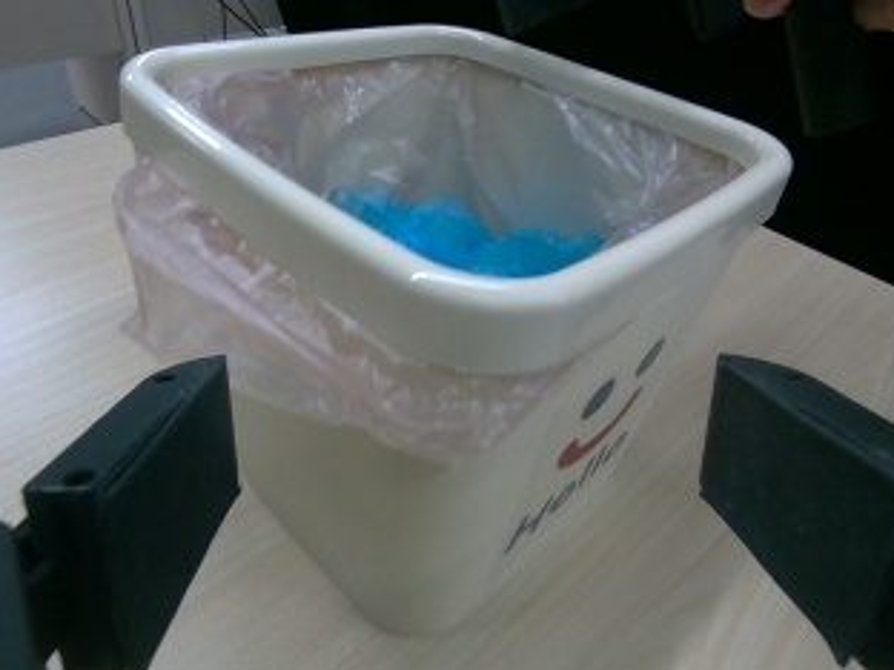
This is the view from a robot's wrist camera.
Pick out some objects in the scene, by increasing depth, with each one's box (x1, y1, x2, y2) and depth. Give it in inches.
1. white plastic trash bin: [115, 26, 791, 636]; 4.7 in
2. blue plastic bag: [330, 186, 605, 278]; 9.8 in
3. clear plastic bin liner: [115, 57, 742, 464]; 10.3 in

